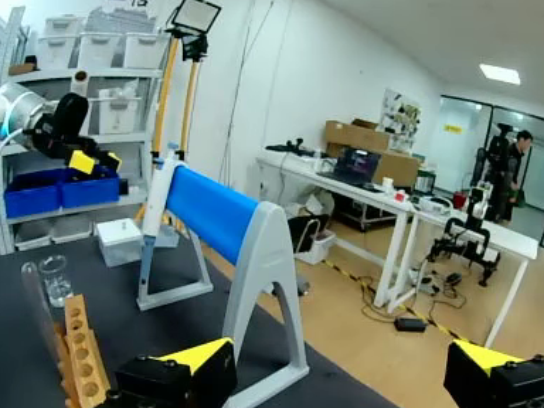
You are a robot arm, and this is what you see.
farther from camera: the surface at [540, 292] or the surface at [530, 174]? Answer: the surface at [530, 174]
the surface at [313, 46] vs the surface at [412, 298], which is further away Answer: the surface at [313, 46]
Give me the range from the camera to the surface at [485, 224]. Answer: 1.46 meters
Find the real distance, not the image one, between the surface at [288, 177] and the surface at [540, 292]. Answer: 3.06 meters
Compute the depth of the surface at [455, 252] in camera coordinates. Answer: 2.69 meters
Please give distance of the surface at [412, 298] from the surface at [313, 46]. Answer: 2.79 meters
